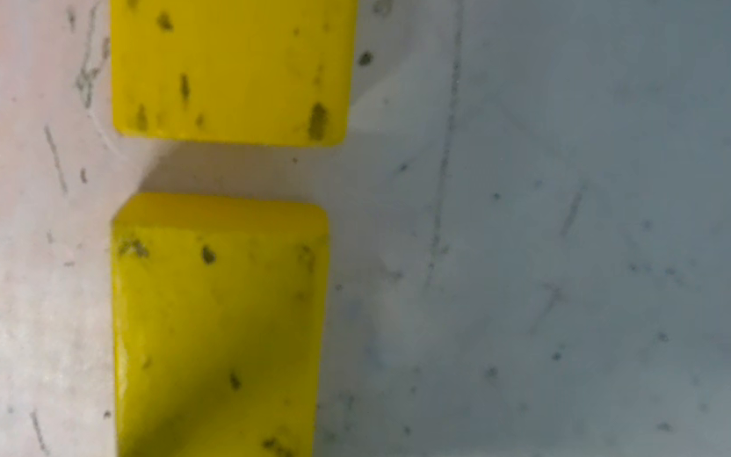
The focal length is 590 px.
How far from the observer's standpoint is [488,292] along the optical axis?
10.0 centimetres

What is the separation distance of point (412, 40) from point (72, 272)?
0.203 feet

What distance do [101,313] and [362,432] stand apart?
0.156 ft

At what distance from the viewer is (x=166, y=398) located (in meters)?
0.08

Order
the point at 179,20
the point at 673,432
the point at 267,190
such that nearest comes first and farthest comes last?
the point at 179,20 → the point at 267,190 → the point at 673,432

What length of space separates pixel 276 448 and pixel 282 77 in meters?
0.05

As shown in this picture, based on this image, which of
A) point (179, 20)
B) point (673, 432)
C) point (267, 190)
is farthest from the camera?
point (673, 432)

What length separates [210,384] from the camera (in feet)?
0.26

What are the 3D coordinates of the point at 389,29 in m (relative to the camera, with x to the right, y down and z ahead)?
(0.003, -0.025, 0.083)

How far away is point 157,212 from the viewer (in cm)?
7.6

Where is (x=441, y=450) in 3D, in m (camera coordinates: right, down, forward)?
(0.011, 0.034, 0.109)

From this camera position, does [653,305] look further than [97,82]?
Yes

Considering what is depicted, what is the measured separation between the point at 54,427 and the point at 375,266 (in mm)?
63

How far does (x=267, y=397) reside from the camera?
0.08 m

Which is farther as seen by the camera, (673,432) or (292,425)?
(673,432)

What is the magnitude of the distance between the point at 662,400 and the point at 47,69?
0.344 feet

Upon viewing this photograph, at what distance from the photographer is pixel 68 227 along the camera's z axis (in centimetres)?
8.7

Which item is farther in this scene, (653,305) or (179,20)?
(653,305)

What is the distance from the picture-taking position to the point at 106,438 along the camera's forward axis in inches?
3.98

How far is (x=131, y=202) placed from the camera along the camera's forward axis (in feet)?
0.26

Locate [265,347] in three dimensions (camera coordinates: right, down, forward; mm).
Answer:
(-14, 15, 80)

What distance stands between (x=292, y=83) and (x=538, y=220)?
0.144 ft

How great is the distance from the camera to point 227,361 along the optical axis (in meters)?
0.08
